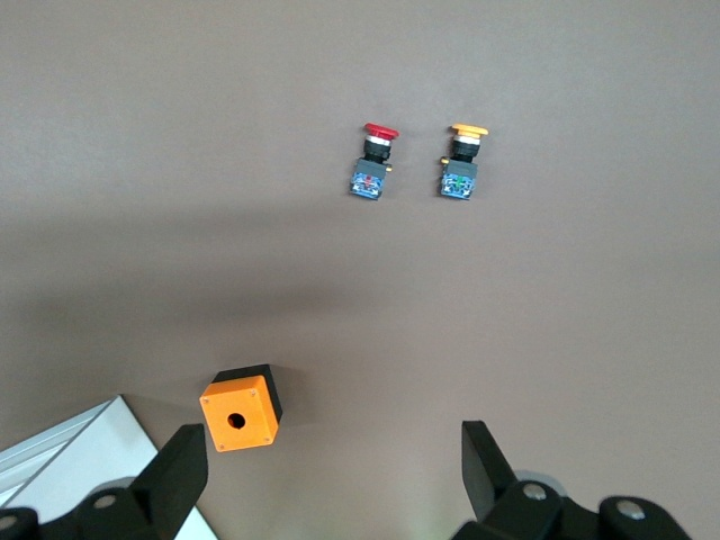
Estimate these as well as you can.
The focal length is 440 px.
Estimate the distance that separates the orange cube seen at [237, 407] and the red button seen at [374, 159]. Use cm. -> 32.8 centimeters or so.
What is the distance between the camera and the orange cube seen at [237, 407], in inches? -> Roughly 20.2 inches.
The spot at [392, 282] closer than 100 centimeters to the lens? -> Yes
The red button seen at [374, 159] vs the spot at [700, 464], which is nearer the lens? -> Closer: the red button seen at [374, 159]
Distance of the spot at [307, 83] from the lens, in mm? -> The depth is 475 millimeters.
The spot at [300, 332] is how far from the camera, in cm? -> I'd say 55.2 centimeters.
